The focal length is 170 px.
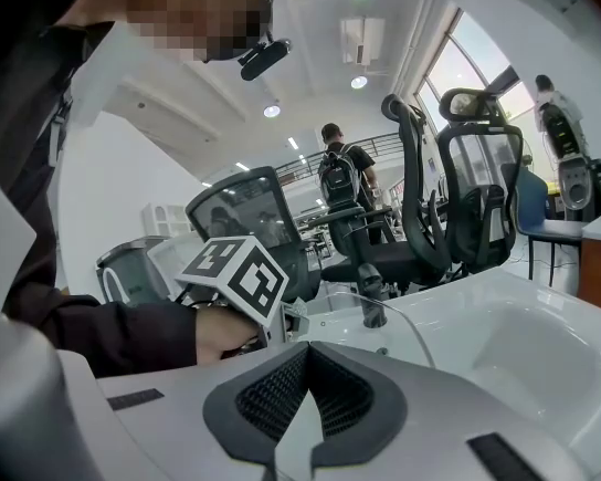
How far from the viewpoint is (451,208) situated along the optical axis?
61.0 centimetres

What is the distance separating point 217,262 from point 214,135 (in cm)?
643.7

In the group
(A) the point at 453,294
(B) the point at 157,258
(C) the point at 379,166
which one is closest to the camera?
(A) the point at 453,294

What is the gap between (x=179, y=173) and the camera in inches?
115.83

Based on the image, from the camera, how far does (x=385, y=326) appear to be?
254mm

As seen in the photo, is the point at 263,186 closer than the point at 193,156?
Yes

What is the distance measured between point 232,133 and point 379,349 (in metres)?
6.409

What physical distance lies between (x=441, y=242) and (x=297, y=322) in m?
0.663

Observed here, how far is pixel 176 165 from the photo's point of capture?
291.3 centimetres

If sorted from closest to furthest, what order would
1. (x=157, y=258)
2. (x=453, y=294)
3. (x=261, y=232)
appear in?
(x=453, y=294) < (x=261, y=232) < (x=157, y=258)

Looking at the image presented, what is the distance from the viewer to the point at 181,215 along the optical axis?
2625 mm

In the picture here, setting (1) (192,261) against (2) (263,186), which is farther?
(2) (263,186)

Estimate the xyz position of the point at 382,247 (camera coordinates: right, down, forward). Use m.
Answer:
(0.462, 0.031, 0.873)

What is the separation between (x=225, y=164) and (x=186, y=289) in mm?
6437

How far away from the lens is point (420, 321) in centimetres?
22.9

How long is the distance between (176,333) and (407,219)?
26.26 inches

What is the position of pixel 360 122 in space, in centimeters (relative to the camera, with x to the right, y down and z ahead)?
(198.5, -412.1, 497.4)

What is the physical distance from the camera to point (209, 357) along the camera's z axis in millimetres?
120

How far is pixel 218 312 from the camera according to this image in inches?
5.42

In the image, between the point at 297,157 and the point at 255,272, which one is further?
the point at 297,157

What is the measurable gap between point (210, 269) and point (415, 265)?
65.7 centimetres

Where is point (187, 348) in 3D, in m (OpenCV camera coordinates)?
(-0.096, 0.087, 0.108)

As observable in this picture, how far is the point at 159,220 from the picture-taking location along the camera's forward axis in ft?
7.021
